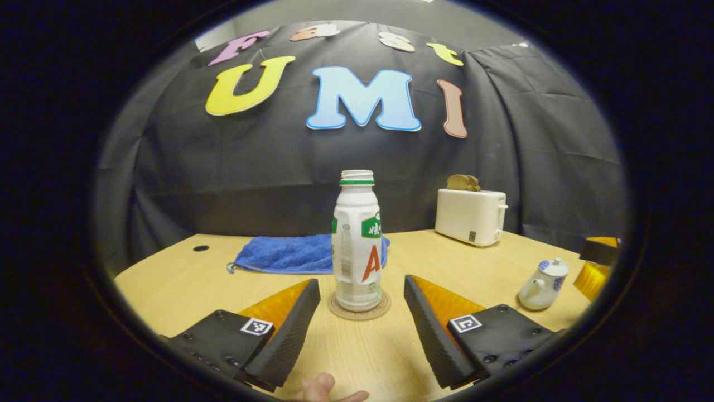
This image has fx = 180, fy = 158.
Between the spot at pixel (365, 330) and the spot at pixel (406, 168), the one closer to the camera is the spot at pixel (365, 330).
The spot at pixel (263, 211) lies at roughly 49.6 centimetres from the camera.
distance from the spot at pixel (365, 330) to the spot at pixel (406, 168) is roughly 52.0 centimetres
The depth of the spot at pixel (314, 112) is 47.0 centimetres.
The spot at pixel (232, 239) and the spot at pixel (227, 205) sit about 12.8 centimetres from each other.
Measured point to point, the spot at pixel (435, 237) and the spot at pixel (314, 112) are 59.1 centimetres apart.
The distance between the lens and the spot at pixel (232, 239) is 47.3 centimetres.
